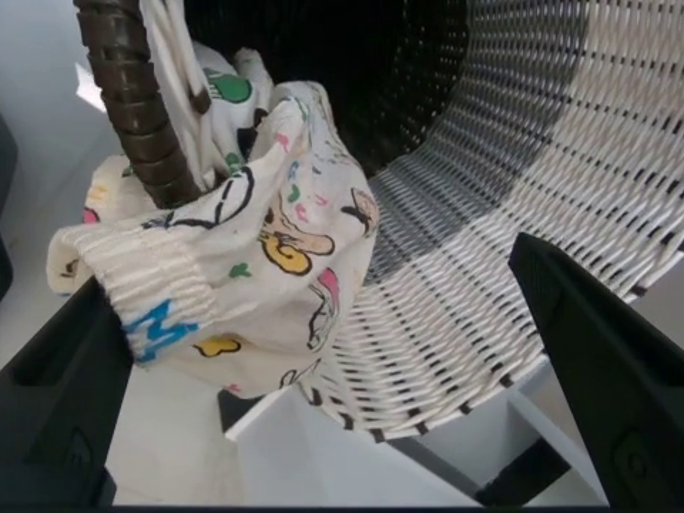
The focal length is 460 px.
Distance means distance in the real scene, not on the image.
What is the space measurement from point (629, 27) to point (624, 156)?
0.093 metres

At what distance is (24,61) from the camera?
19.60 inches

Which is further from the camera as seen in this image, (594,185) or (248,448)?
(248,448)

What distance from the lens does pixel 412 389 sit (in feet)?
1.157

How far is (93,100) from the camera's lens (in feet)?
1.760

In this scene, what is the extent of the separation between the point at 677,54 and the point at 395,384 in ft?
0.978

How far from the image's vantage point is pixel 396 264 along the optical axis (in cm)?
44.9

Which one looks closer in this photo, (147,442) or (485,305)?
(485,305)

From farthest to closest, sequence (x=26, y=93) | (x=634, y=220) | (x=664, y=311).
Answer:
(x=664, y=311) > (x=26, y=93) > (x=634, y=220)

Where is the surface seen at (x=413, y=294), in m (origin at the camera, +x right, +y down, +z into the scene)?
(0.062, 0.034, 0.421)

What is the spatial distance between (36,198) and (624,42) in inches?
25.67

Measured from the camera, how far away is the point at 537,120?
436mm

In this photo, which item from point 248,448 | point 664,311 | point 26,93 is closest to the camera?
point 26,93

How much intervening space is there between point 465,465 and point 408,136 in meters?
0.977

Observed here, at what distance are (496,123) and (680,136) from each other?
168mm

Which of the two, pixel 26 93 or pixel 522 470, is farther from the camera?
pixel 522 470

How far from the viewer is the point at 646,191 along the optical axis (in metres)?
0.344

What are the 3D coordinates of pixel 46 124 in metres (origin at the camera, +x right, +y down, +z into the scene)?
(-0.367, -0.164, 0.535)

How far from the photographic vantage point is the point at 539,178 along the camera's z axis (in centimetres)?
41.8

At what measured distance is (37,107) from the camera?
20.59 inches

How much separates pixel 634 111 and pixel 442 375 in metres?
0.243

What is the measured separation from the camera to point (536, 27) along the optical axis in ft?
1.394

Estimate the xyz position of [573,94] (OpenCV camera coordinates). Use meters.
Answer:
(0.194, -0.137, 0.408)
